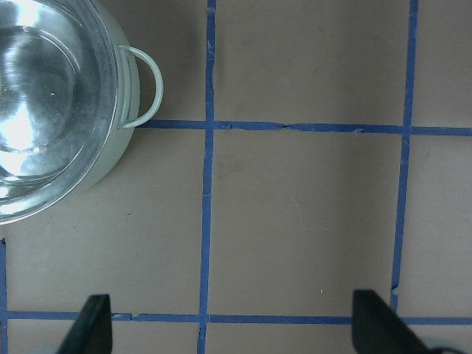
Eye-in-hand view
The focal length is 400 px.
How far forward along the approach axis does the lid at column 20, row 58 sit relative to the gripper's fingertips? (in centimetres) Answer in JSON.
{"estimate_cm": 22.7}
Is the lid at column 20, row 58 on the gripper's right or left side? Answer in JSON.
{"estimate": "left"}
